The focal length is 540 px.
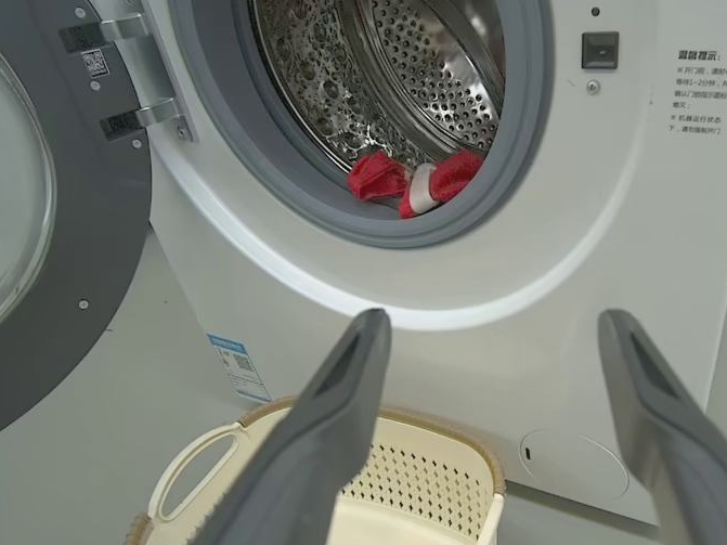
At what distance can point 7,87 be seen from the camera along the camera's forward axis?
0.396m

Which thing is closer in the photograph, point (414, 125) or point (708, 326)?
point (708, 326)

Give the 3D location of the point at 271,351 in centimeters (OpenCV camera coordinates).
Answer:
(-9.7, 8.6, 61.2)

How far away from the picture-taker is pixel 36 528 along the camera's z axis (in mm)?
654

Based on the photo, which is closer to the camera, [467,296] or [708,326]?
[708,326]

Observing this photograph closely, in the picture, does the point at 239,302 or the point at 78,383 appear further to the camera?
the point at 78,383

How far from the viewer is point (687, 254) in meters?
0.292

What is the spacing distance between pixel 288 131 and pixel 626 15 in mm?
333

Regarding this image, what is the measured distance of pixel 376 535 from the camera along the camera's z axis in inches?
20.87

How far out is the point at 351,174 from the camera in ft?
1.617

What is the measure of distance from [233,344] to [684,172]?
1.684 ft

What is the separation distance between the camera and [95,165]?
452 millimetres

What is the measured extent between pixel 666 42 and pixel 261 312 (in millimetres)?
448

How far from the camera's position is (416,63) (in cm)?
71.9

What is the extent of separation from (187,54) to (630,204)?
362mm

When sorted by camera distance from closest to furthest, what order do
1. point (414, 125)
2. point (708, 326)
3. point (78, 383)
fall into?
point (708, 326)
point (414, 125)
point (78, 383)

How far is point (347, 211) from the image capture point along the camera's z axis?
0.469 metres

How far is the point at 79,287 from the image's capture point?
0.460 meters

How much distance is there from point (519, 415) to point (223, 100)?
1.201 feet

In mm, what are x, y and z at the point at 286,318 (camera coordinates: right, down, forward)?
(-75, 45, 560)

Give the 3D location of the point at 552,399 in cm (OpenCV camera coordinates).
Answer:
(15.4, 10.5, 42.1)

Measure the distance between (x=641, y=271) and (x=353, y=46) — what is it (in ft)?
1.734

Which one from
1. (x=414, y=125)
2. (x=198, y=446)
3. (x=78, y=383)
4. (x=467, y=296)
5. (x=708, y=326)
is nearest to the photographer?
(x=708, y=326)
